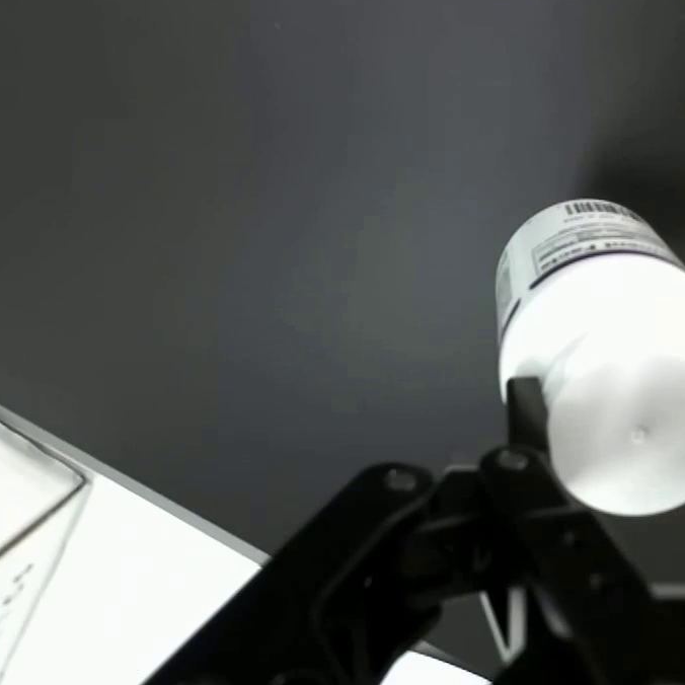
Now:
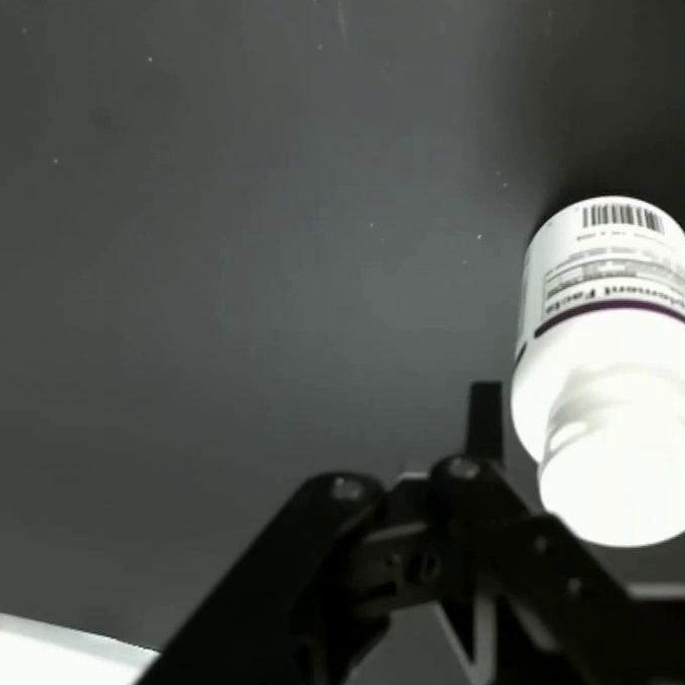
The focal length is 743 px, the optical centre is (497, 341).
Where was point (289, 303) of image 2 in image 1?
[110, 50]
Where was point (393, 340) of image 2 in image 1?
[191, 109]
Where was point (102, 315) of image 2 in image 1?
out of view
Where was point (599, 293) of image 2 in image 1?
moved
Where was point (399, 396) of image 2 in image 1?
[189, 165]
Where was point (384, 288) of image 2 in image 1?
[190, 56]
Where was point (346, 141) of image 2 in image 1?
out of view
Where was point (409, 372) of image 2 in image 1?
[200, 143]
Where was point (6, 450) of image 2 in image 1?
out of view
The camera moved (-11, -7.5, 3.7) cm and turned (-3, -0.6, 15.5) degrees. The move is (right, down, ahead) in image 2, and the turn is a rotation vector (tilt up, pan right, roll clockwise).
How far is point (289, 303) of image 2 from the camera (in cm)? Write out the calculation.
In image 1: (110, 50)
Lens distortion: small
Corrected for the turn = (110, 50) rotated by (3, 0.6, -15.5) degrees = (43, 122)
Shift in x = 43 - 289 = -246 px
Pixels from centre = 43 - 497 = -454 px
Depth = (focal length · move right - pixels from centre · move ahead) / shift = (743 · (-11) - (-454) · 3.7) / (-246) = (-8173 - (-1679.8)) / (-246) = -6493.2 / (-246) = 26.4 cm
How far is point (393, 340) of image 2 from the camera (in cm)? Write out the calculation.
In image 1: (191, 109)
Lens distortion: small
Corrected for the turn = (191, 109) rotated by (3, 0.6, -15.5) degrees = (139, 158)
Shift in x = 139 - 393 = -254 px
Pixels from centre = 139 - 497 = -358 px
Depth = (focal length · move right - pixels from centre · move ahead) / shift = (743 · (-11) - (-358) · 3.7) / (-254) = (-8173 - (-1324.6)) / (-254) = -6848.4 / (-254) = 27.0 cm
